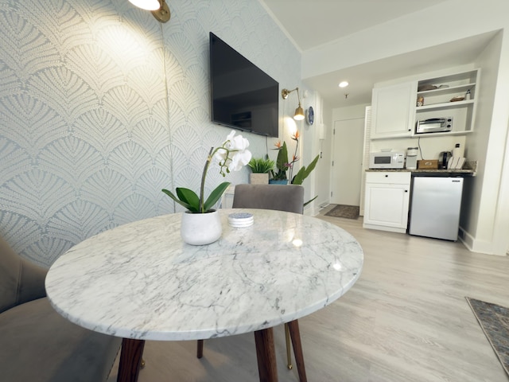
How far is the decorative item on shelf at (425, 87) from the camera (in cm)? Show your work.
Opposite edges: (417, 89), (437, 87)
Actual size ≈ 29.4 cm
Size in pixels = √((437 - 417)² + (89 - 87)²) = 20 px
Focal length ≈ 200 px
Depth = focal length · actual size / size in pixels = 200 · 29.4 / 20 = 294.0 cm
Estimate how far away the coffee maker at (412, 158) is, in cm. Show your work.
Opposite edges: (412, 147), (410, 169)
Actual size ≈ 33.7 cm
Size in pixels = √((412 - 410)² + (169 - 147)²) = 22 px
Depth = focal length · actual size / size in pixels = 200 · 33.7 / 22 = 306.4 cm
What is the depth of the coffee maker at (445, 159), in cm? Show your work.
Opposite edges: (445, 151), (445, 169)
Actual size ≈ 26.1 cm
Size in pixels = 169 - 151 = 18 px
Depth = focal length · actual size / size in pixels = 200 · 26.1 / 18 = 290.0 cm
